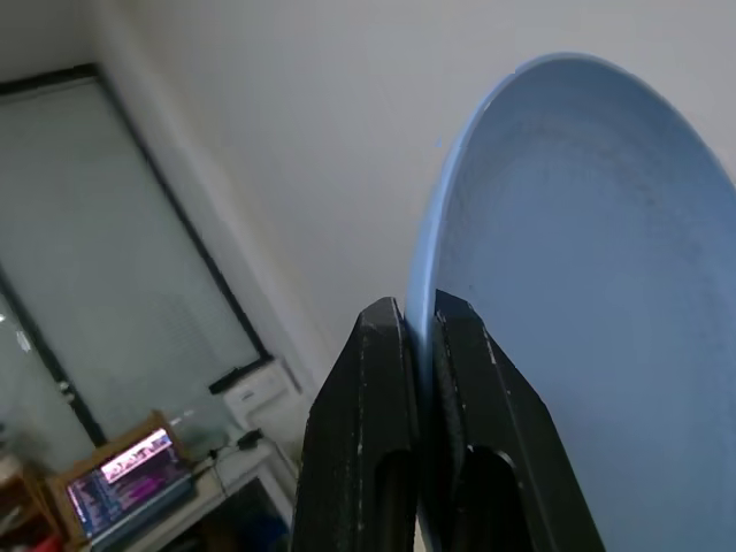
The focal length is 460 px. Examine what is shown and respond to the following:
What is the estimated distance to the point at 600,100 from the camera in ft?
0.49

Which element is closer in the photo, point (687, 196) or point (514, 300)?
point (514, 300)

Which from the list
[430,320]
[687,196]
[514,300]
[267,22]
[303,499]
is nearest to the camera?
[303,499]

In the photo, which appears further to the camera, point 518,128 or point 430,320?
point 518,128

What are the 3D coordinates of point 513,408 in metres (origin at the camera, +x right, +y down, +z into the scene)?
(0.022, 0.019, 0.065)

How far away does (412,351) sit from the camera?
0.259 feet

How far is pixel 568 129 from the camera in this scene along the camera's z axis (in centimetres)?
15.0

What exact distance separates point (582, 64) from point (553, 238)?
5.3 centimetres

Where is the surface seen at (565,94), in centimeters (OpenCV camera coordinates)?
(6.3, -5.7, 14.1)

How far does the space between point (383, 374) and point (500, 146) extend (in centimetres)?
8.8

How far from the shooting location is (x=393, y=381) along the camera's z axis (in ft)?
0.22

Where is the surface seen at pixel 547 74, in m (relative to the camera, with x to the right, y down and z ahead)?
(0.053, -0.058, 0.130)

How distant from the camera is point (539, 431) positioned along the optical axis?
0.06m

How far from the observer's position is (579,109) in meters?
0.15

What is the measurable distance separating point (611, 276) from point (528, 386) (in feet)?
0.36

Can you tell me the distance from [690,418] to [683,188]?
87mm

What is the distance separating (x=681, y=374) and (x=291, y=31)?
901 mm

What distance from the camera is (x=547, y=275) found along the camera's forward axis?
0.14 metres

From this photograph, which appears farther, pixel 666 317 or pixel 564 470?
pixel 666 317

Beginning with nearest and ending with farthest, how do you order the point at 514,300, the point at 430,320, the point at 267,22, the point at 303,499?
the point at 303,499 < the point at 430,320 < the point at 514,300 < the point at 267,22

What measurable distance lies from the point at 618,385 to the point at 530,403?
0.10 m

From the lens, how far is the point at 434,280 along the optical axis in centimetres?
8.2

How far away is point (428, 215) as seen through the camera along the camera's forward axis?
9.0 cm
